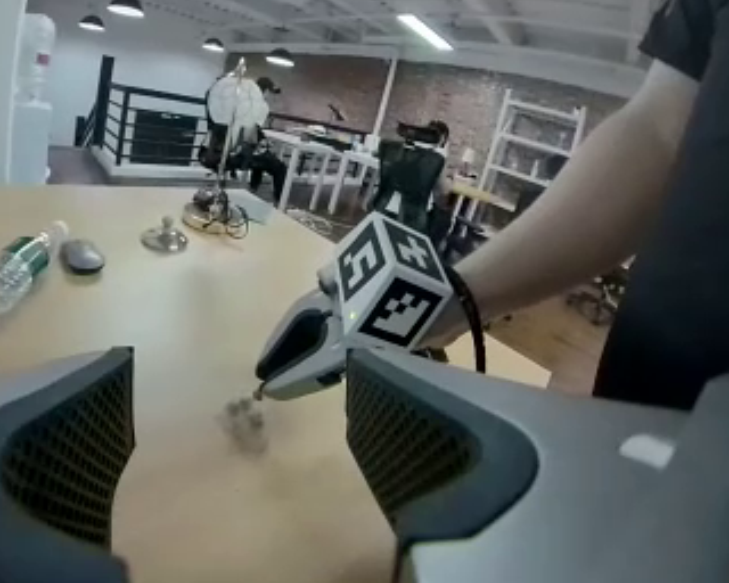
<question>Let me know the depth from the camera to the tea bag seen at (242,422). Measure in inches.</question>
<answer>13.8 in</answer>
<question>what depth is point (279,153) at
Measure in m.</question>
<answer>3.480 m</answer>
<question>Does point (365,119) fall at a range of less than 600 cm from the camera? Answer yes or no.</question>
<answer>Yes</answer>
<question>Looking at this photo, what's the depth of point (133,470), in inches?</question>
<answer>9.8 in</answer>
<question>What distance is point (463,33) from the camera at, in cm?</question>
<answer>409.0 cm</answer>
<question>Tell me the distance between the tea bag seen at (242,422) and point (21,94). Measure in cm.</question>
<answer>180.0 cm</answer>
